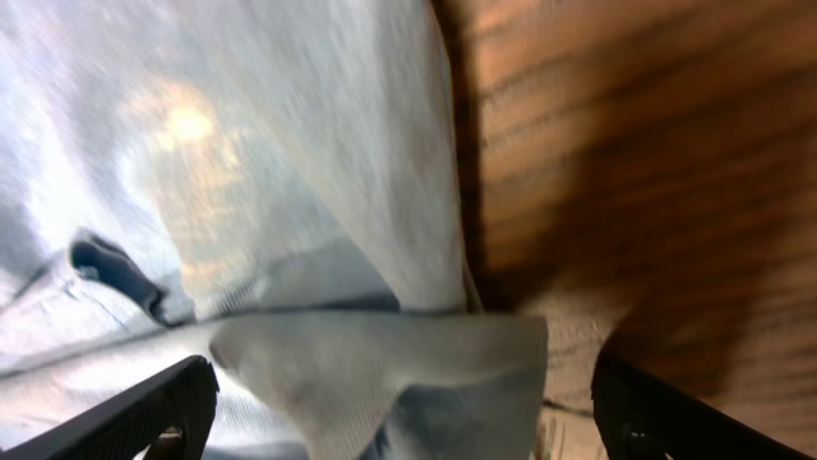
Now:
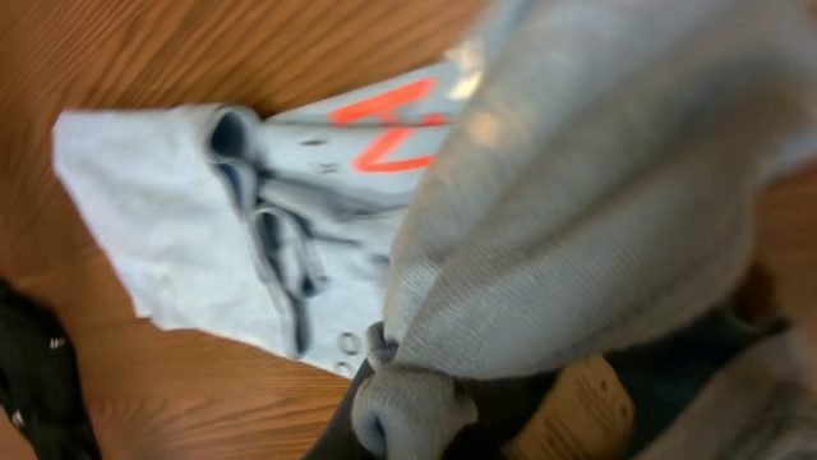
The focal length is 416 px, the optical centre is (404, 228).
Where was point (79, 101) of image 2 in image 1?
out of view
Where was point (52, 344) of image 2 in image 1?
out of view
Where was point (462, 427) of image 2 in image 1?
on the gripper
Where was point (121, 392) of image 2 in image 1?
out of view
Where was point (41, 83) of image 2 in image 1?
out of view
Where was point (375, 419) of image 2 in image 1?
on the gripper
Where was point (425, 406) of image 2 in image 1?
on the gripper
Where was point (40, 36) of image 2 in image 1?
out of view
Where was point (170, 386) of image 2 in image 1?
out of view
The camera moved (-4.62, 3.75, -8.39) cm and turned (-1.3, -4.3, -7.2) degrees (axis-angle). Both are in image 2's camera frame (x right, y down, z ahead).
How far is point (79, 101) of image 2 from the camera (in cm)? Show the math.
In image 1: out of view, so can't triangulate
Depth by eye ≈ 31.7 cm
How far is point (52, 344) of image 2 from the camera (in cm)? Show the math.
In image 1: out of view, so can't triangulate
Depth by eye ≈ 45.8 cm
